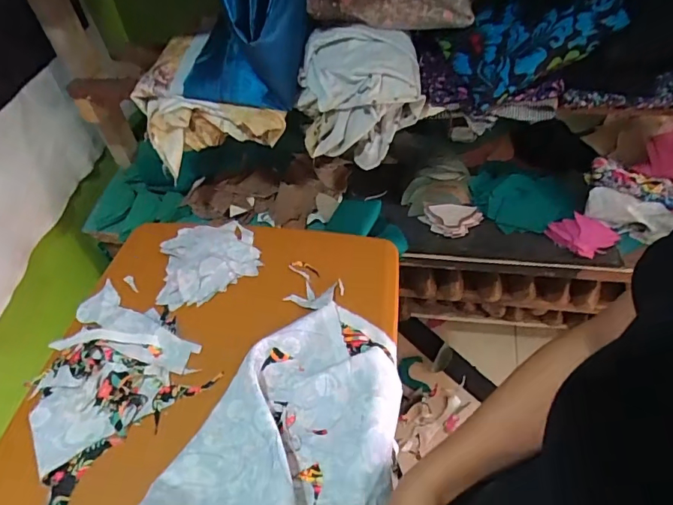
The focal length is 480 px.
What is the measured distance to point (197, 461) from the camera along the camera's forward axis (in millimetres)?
548

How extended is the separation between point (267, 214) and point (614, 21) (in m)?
0.668

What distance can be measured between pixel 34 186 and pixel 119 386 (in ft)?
1.783

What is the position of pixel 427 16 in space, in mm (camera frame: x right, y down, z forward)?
(139, -363, 740)

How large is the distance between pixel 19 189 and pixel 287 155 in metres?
0.535

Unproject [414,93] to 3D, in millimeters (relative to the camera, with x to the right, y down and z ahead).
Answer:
(115, -235, 713)

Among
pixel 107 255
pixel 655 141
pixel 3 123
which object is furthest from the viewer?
pixel 107 255

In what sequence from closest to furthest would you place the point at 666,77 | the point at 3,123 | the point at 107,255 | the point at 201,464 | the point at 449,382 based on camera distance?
the point at 201,464 → the point at 666,77 → the point at 3,123 → the point at 107,255 → the point at 449,382

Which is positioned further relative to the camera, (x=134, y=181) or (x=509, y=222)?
(x=134, y=181)

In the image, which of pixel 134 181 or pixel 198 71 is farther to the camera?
pixel 134 181

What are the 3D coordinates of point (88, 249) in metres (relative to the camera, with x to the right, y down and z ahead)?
(-0.578, -0.006, 1.121)

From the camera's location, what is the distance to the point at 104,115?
0.979m

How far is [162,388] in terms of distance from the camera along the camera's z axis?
0.640 m

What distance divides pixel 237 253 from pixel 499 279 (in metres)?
0.575

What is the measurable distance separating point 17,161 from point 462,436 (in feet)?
3.119

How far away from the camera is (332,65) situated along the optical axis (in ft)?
2.414

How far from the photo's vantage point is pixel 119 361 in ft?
2.150

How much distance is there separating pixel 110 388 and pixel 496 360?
3.882ft

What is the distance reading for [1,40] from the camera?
0.835 m

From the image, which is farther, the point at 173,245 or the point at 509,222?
the point at 509,222

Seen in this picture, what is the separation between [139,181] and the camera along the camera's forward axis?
107.7 cm

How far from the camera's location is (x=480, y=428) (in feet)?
1.315

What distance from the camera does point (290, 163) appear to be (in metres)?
1.083
